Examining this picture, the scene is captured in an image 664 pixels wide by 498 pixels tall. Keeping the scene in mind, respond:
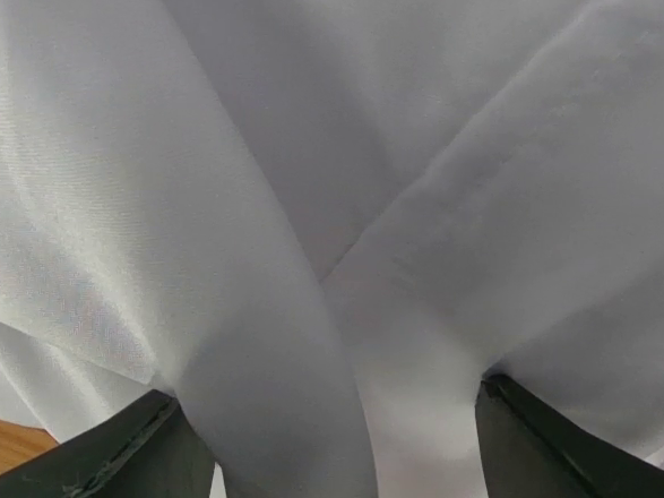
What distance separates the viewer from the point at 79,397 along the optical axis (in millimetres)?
164

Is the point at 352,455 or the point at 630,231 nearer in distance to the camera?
the point at 630,231

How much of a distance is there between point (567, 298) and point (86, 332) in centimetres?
8.9

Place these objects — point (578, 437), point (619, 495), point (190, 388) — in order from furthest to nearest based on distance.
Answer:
point (190, 388) → point (578, 437) → point (619, 495)

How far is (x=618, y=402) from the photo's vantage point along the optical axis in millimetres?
128

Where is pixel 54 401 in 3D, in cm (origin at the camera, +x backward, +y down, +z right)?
(-16.6, 3.5, -6.3)

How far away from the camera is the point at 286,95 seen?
10.6 cm

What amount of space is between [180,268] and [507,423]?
59 mm

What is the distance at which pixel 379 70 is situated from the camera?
3.95 inches

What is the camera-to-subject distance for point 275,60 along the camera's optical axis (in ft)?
0.337

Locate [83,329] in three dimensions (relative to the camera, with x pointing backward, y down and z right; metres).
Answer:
(-0.140, 0.016, -0.047)

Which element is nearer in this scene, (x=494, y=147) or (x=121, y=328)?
(x=494, y=147)

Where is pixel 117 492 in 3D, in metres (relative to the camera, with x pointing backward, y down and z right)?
(-0.087, 0.030, -0.026)

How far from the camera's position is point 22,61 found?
0.105 m

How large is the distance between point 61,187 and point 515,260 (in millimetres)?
73

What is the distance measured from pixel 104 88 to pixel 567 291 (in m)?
0.076

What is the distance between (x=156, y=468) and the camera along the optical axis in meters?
0.103

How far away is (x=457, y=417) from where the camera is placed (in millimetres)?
143

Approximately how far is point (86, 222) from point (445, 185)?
0.192ft

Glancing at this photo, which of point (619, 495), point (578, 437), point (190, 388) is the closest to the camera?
point (619, 495)

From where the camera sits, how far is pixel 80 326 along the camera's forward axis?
0.140 m

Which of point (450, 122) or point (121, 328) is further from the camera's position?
point (121, 328)

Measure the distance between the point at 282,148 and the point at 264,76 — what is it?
12mm
